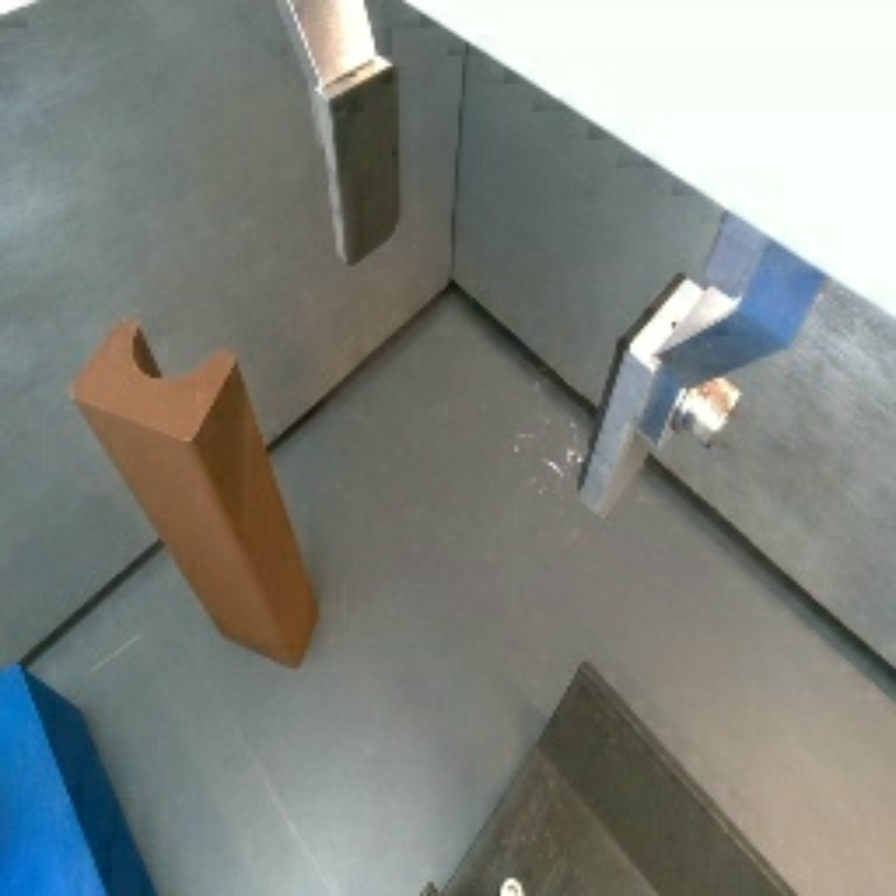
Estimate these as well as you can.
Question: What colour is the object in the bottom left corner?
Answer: The object in the bottom left corner is bright blue.

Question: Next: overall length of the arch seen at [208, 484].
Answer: 15.2 centimeters

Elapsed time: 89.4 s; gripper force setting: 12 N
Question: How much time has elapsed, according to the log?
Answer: 89.4 seconds

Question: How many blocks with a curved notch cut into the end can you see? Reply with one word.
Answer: One

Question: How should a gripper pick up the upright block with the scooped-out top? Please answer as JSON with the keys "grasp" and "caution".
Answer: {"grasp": "close the fingers on two opposite flat sides", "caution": "approach slowly so it doesn't tip over"}

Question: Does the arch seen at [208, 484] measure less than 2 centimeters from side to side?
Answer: no

